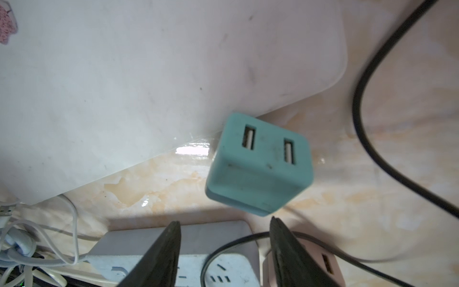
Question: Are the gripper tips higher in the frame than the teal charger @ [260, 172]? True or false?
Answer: False

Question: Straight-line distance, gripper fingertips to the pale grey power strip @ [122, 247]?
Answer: 0.125m

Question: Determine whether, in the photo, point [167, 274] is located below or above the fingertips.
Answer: Below

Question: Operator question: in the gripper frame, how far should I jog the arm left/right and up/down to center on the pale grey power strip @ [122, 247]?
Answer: Left: 0.100m and down: 0.067m

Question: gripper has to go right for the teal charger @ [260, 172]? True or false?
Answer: True

